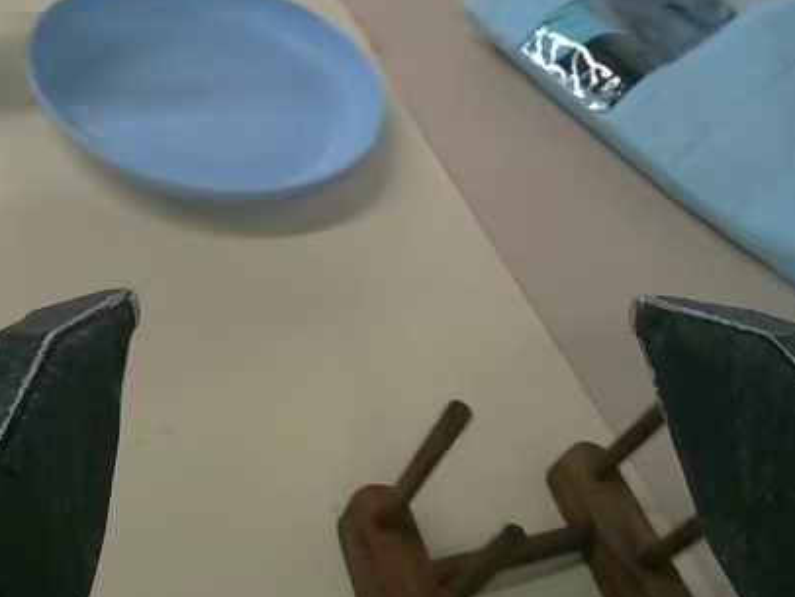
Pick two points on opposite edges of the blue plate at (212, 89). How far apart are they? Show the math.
Actual span ~ 18.2 cm
Edges: (33, 44), (378, 131)
Span in the image = sqrt((378 - 33)**2 + (131 - 44)**2) = 356 px
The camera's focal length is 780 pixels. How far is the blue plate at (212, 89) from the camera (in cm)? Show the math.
Depth = focal length * actual span / span in the image = 780 * 18.2 / 356 = 39.9 cm
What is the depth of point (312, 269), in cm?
36.5
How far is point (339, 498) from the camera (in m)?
0.290
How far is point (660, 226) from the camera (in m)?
0.457
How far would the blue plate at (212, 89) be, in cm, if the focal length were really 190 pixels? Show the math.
Depth = focal length * actual span / span in the image = 190 * 18.2 / 356 = 9.7 cm
